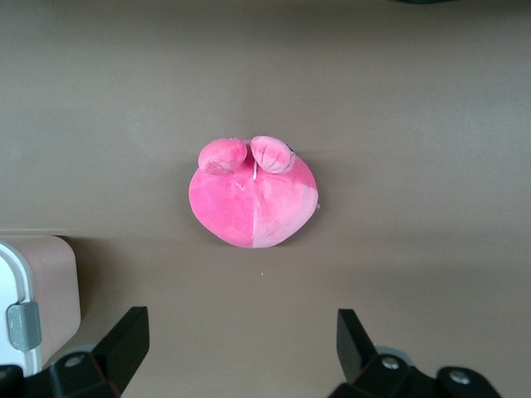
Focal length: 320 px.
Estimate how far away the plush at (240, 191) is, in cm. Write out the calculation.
True size ≈ 18.5 cm
Endpoints: (188, 191), (317, 191)
Size in the image = 317 - 188 = 129 px
Distance from the camera = focal length * true size / size in the image = 320 * 18.5 / 129 = 45.9 cm
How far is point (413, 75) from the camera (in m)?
0.507
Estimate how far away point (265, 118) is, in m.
0.528
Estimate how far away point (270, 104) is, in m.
0.525
